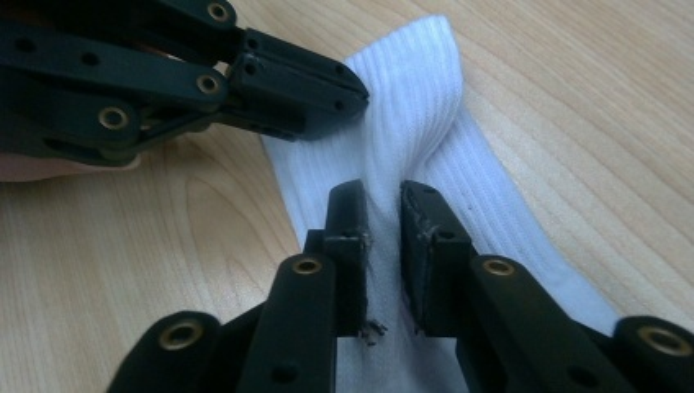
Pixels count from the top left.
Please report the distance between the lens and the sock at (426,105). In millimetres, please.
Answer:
~99 mm
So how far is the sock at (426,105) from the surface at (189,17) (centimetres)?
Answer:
~6.6 cm
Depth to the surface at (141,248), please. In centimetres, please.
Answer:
~13.5 cm
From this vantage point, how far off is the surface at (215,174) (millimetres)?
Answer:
~141 mm
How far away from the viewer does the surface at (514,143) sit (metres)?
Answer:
~0.121 m
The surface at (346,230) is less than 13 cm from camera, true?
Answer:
yes
